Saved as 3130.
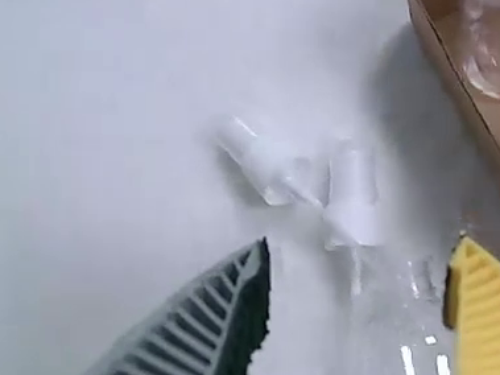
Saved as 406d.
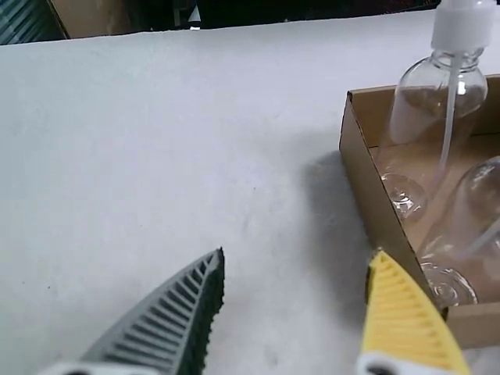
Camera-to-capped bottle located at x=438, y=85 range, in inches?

7.0

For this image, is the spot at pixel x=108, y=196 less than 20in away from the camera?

yes

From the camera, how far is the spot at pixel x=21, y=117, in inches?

14.5

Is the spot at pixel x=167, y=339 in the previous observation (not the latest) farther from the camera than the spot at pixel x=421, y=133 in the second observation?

no

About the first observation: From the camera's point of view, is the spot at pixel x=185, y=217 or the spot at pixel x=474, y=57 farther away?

spot at pixel x=185, y=217

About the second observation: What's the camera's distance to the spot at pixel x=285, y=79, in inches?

14.7

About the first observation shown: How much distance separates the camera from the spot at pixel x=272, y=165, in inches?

10.4

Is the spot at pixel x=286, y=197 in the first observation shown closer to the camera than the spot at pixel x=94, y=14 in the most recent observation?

yes

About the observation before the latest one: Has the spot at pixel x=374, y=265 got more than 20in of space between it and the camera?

no

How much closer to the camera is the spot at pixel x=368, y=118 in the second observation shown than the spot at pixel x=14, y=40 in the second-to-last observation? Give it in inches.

4.2

